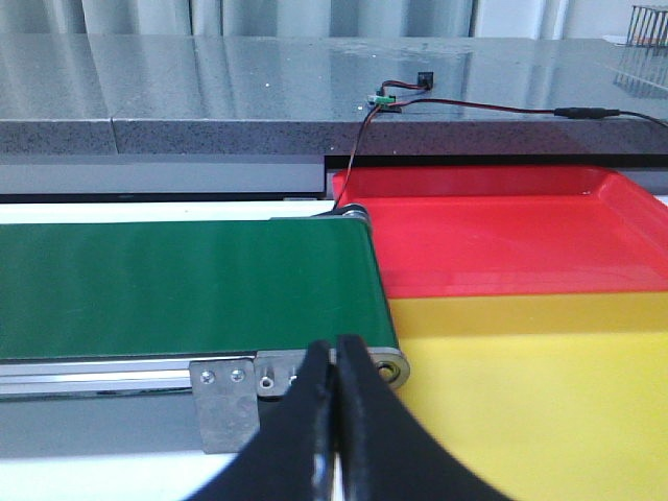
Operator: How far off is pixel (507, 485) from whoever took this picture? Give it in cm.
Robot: 27.4 cm.
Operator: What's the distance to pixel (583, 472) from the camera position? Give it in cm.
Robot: 28.1 cm.
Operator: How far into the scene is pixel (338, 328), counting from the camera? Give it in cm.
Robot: 28.1 cm.
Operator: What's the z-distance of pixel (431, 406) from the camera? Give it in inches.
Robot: 12.5 in.
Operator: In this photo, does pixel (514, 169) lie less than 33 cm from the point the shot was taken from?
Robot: No.
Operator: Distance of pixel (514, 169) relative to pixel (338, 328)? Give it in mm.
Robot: 372 mm.
